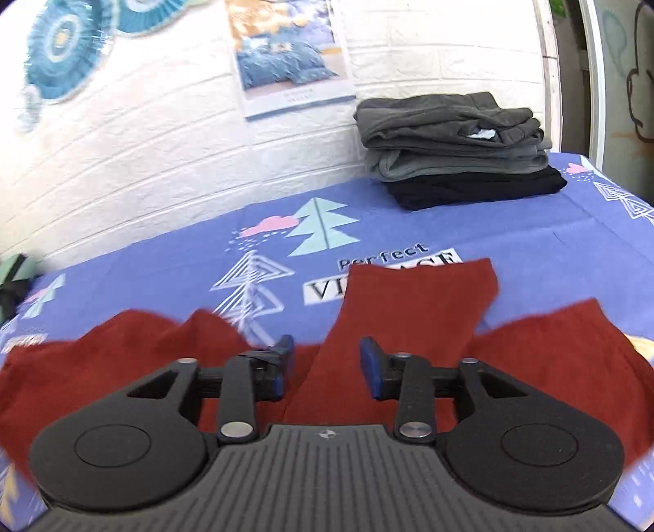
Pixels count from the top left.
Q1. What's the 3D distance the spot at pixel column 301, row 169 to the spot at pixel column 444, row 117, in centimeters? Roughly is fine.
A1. Around 32 cm.

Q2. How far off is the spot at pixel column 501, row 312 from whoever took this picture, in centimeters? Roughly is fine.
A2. It's 23 cm away.

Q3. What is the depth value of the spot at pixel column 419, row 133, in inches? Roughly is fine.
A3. Estimated at 13 in.

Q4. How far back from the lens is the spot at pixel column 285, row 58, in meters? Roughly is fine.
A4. I'd say 0.45 m.

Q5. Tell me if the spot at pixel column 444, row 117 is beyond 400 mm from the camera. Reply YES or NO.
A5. NO

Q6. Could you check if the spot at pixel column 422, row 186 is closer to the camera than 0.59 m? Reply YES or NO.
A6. YES

